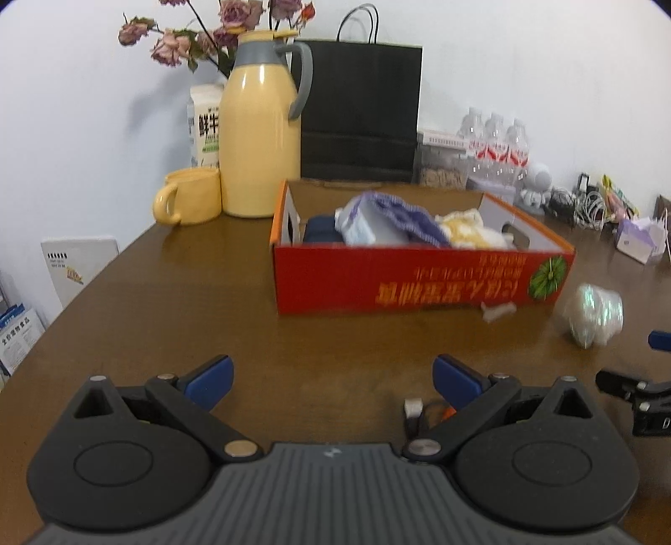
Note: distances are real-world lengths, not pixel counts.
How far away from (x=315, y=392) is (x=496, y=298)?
0.207 metres

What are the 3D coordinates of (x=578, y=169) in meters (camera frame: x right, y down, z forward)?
(0.716, -0.323, 0.663)

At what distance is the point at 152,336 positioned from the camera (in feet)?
0.791

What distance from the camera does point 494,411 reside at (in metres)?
0.072

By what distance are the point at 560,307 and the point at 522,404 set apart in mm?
312

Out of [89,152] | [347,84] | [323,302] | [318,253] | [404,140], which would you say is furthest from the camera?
[89,152]

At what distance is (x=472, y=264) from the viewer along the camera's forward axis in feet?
0.860

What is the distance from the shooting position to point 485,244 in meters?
0.328

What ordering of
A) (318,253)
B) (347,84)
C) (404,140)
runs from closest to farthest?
1. (318,253)
2. (347,84)
3. (404,140)

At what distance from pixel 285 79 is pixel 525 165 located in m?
0.584

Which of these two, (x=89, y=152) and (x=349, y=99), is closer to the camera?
(x=349, y=99)

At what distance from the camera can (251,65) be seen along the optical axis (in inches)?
15.27

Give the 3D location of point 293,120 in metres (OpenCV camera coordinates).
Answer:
(-0.060, -0.245, 0.435)

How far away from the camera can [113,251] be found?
0.804 m

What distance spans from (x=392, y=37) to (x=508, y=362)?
2.258 ft

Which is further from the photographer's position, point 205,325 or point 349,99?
point 349,99

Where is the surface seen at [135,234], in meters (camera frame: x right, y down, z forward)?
(-0.581, -0.132, 0.784)

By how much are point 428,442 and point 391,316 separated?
22.4cm

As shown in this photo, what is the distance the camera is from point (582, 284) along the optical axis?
14.26 inches

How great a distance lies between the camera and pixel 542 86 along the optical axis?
0.560m

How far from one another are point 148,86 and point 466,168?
0.783 meters

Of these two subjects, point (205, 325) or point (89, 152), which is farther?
point (89, 152)

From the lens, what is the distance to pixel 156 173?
27.42 inches
